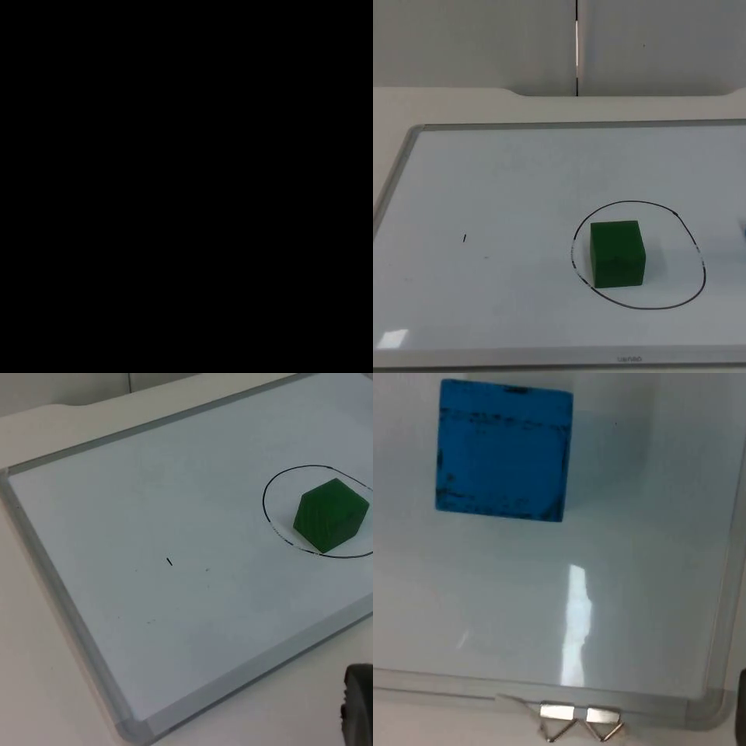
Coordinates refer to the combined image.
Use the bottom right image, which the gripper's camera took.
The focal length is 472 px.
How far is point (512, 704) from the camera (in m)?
0.257
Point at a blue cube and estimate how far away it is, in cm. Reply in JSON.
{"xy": [503, 448], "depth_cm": 18.3}
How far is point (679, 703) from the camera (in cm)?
25.7
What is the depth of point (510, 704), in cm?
25.7
